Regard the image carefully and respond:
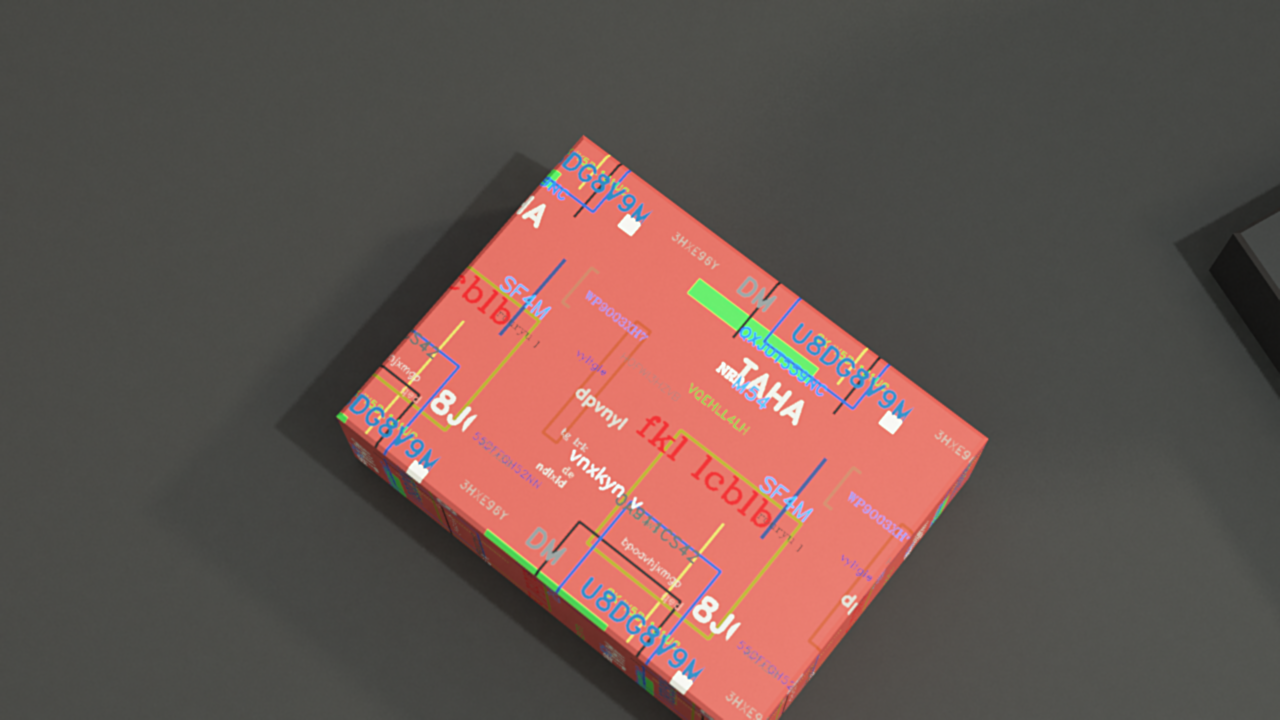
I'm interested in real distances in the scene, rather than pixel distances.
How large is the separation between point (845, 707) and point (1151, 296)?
0.10 metres

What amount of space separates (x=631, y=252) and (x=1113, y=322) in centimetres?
9.2

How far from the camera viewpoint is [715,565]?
390 millimetres

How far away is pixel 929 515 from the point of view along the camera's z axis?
0.40 metres

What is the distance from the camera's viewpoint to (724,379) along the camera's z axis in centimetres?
40.0

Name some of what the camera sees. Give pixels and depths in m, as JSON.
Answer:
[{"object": "box", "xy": [661, 443], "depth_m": 0.396}]

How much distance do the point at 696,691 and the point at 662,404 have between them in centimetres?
4.9

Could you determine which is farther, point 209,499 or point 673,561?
point 209,499

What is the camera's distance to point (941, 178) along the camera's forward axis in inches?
17.32

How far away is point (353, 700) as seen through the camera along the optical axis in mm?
412

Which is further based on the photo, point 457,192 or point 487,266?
point 457,192

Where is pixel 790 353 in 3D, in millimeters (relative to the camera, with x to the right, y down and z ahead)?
(26, -1, 401)

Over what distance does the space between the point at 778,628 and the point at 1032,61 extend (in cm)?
12.8

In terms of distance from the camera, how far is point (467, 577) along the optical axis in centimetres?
41.8

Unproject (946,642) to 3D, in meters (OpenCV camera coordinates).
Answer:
(0.054, 0.049, 0.414)

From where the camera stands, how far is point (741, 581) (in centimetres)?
38.9

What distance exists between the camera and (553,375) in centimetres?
40.0
